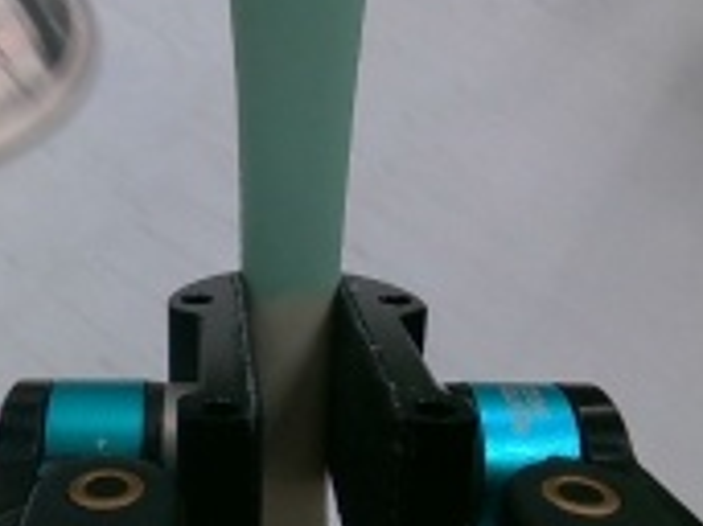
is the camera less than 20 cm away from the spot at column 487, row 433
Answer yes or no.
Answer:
yes
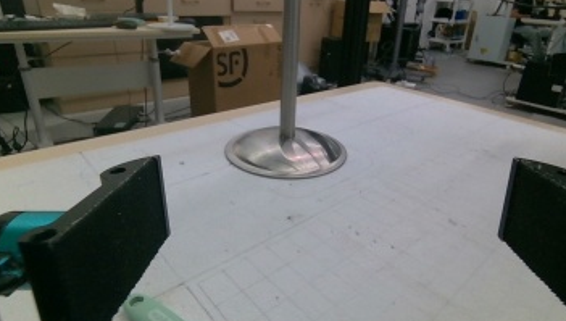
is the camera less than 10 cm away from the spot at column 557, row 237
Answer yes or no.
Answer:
yes
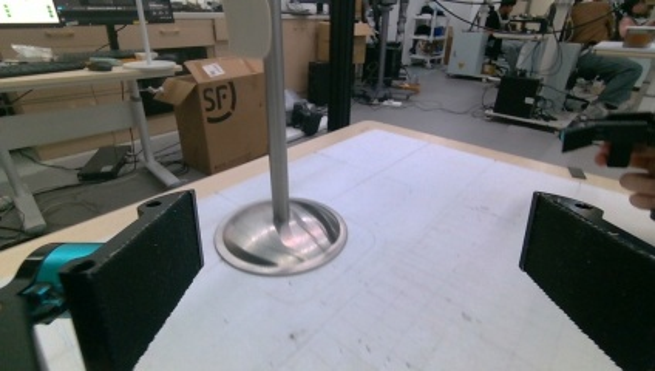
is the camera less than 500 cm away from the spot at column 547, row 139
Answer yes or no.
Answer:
yes
